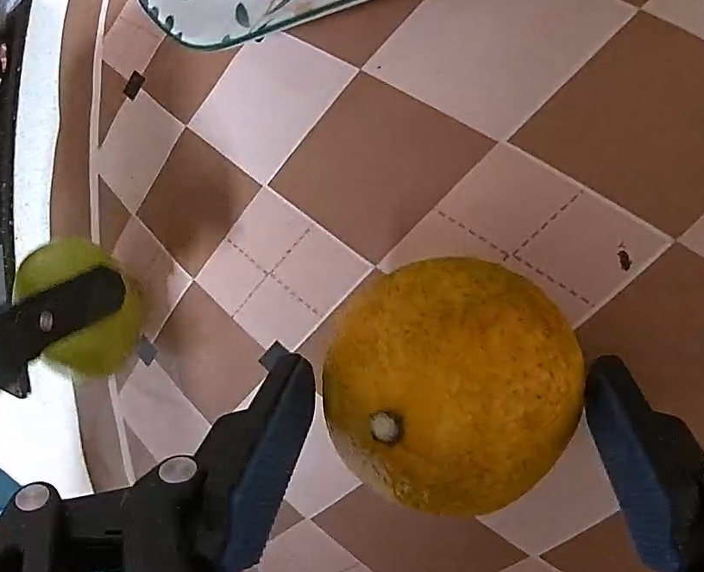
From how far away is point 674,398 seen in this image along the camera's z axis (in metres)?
0.112

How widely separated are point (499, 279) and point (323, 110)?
9.0 cm

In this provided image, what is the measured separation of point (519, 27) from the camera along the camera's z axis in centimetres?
12.3

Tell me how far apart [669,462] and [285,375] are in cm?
7.4

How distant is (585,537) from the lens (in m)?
0.127

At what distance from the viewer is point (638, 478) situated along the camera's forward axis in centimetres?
7.2

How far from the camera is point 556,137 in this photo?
0.122m

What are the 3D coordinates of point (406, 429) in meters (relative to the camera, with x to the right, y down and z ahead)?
(0.009, 0.024, 0.088)

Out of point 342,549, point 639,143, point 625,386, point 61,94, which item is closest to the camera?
point 625,386

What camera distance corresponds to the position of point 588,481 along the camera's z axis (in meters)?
0.126

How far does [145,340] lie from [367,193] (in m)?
0.132

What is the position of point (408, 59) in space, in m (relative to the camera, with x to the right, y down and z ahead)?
(0.015, -0.065, 0.142)

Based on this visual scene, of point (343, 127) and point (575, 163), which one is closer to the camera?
point (575, 163)

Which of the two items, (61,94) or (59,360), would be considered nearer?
(59,360)

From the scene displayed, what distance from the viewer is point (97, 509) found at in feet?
0.242

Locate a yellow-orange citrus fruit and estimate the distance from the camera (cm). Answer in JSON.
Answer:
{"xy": [451, 381], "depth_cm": 8.7}

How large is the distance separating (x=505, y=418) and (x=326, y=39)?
0.422ft

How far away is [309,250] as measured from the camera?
16.8 cm
